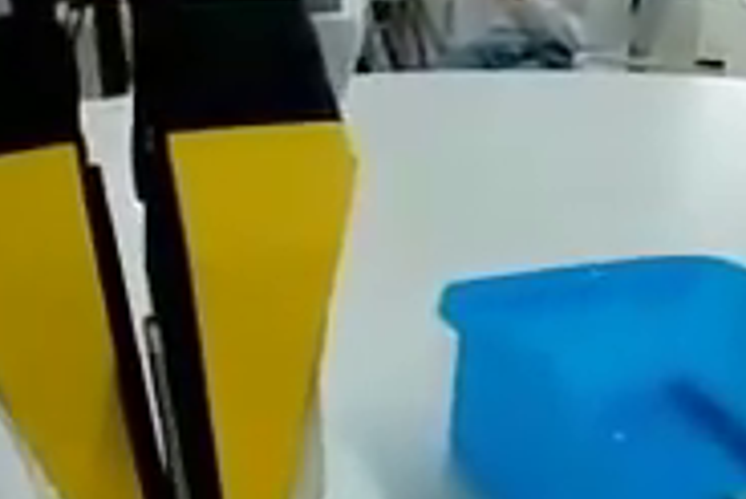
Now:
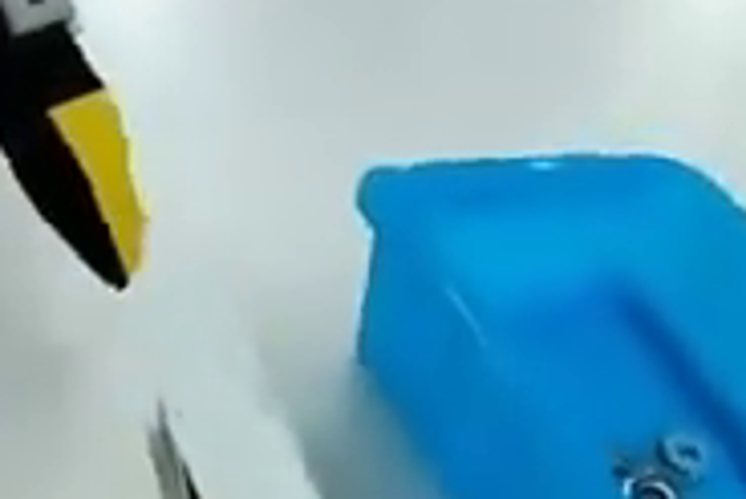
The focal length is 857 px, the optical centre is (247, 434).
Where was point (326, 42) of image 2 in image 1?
[392, 199]
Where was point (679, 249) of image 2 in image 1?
[728, 334]
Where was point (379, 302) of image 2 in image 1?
[466, 398]
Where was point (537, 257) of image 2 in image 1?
[602, 355]
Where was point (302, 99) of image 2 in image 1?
[376, 249]
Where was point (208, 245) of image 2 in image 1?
hidden
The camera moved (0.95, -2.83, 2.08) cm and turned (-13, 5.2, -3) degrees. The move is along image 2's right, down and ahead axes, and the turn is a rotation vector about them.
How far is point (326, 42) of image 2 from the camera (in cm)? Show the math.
Same point in image 1: (392, 199)
Lens distortion: too large to triangulate
Estimated depth ≈ 40.5 cm
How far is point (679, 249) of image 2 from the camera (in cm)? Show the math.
Same point in image 1: (728, 334)
Lens distortion: too large to triangulate
Estimated depth ≈ 24.5 cm
